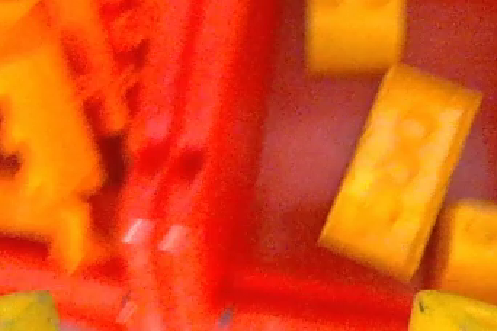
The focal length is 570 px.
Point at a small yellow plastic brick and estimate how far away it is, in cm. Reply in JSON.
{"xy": [390, 198], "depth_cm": 18.5}
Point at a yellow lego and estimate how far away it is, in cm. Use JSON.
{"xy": [496, 254], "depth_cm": 16.5}
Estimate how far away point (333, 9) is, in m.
0.20
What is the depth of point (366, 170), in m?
0.19
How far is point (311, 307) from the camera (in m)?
0.17
